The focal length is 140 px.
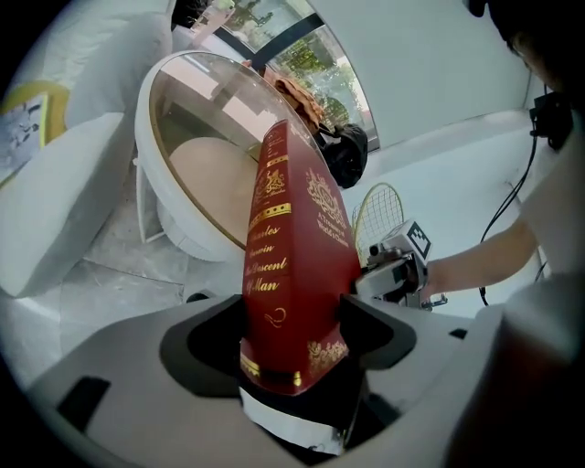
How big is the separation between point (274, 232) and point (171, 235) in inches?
16.67

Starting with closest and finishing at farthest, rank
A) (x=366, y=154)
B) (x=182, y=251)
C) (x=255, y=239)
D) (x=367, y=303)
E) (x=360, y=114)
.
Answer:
1. (x=367, y=303)
2. (x=255, y=239)
3. (x=182, y=251)
4. (x=366, y=154)
5. (x=360, y=114)

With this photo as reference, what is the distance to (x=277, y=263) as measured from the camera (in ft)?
0.25

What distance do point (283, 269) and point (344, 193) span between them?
1045mm

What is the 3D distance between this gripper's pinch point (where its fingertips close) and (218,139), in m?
0.57

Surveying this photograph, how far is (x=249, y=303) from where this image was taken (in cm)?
7.4

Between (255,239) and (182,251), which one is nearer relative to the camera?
(255,239)

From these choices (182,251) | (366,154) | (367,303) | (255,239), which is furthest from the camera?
(366,154)

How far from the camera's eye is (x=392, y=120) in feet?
2.01

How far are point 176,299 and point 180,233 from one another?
9.21 inches

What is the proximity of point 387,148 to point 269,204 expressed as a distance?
3.879 feet

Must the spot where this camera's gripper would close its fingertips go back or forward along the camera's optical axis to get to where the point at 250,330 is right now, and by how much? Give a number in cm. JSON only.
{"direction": "back", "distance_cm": 4.1}

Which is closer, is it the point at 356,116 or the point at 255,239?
the point at 255,239

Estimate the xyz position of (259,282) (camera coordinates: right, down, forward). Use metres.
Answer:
(-0.019, 0.029, 0.075)

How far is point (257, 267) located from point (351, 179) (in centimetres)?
89.7

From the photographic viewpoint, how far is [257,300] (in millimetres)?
72

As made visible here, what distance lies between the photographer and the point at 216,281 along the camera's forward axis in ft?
1.51

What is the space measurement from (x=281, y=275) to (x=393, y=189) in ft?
2.71

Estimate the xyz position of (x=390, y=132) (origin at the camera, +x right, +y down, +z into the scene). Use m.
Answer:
(0.658, -0.669, 0.691)

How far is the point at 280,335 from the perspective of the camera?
6.1 cm

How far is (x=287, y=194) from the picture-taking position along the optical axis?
9.0cm

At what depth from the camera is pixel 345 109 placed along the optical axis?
2.569 feet

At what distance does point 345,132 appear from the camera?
61.1cm

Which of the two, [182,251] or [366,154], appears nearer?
[182,251]

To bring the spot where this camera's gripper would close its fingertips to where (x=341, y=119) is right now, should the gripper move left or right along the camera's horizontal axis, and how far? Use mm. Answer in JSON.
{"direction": "right", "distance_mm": 366}

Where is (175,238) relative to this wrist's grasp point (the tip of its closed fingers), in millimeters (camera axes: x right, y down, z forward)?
(-345, -34, 222)

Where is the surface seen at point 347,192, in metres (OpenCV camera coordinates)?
(0.413, -0.293, 0.972)
